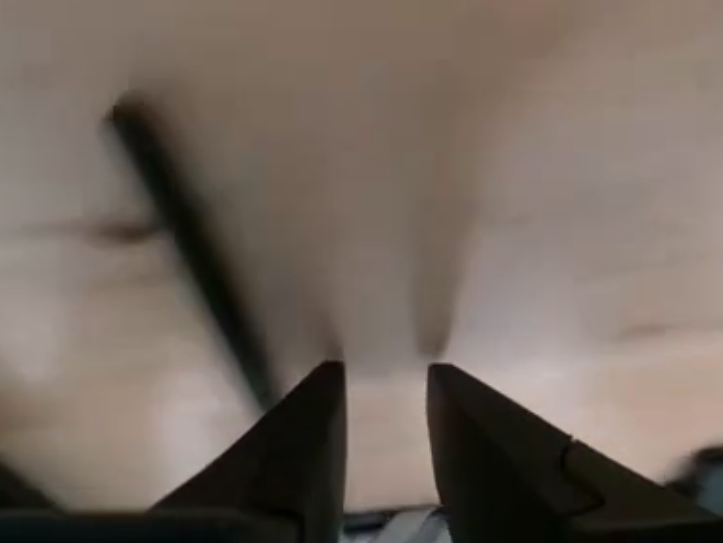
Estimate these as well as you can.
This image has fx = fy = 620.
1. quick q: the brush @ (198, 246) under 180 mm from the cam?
yep
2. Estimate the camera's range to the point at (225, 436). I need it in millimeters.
about 134 mm
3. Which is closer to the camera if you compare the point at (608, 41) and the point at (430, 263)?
the point at (608, 41)
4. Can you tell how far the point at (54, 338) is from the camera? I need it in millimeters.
about 103 mm
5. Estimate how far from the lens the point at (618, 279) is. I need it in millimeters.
about 103 mm
